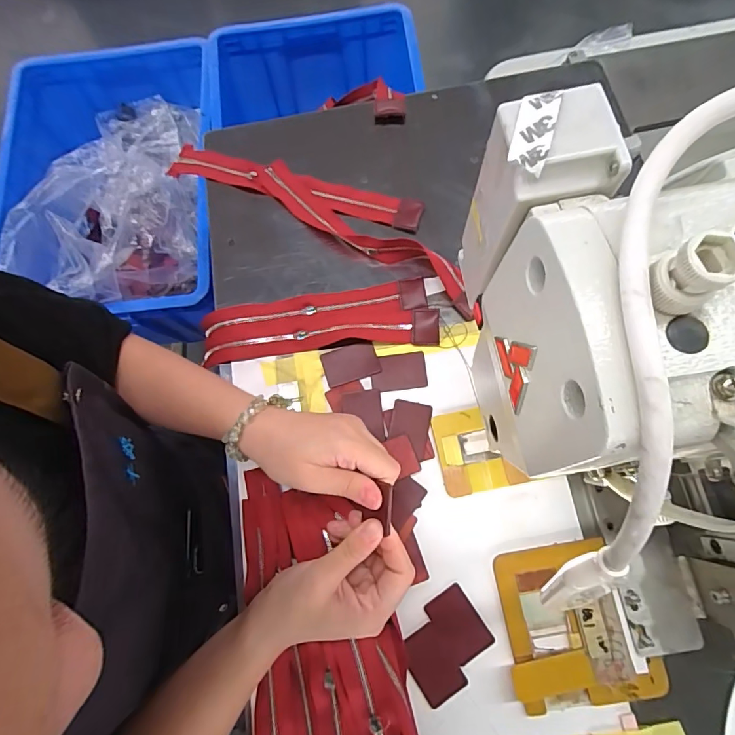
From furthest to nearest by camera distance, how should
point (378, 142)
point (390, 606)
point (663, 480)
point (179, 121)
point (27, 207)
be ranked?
point (179, 121), point (27, 207), point (378, 142), point (390, 606), point (663, 480)

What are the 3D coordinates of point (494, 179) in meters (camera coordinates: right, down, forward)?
(0.059, -0.087, 0.202)

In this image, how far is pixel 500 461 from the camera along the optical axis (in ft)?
1.257

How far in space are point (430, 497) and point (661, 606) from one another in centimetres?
19.2

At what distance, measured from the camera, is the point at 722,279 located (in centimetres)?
12.2

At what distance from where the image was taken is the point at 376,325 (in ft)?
1.376

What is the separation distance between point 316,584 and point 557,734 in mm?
222

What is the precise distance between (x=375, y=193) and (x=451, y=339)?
18.1cm

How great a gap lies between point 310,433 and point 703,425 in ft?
0.752

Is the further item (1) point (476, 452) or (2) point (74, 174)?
(2) point (74, 174)

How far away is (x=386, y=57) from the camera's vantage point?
84.0 cm

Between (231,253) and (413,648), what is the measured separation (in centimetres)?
40.5

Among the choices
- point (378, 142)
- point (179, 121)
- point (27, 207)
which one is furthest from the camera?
point (179, 121)

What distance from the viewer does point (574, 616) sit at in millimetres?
346

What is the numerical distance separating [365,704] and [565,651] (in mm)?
160

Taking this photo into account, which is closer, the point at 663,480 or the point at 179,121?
the point at 663,480

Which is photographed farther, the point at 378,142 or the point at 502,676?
the point at 378,142

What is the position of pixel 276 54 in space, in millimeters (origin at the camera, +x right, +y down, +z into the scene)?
(-172, -590, 824)

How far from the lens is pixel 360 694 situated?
33.2cm

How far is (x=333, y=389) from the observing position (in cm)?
41.0

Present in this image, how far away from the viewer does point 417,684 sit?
34.5 centimetres

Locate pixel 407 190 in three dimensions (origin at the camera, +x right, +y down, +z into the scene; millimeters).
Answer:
(43, -190, 470)

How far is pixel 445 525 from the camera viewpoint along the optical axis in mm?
372
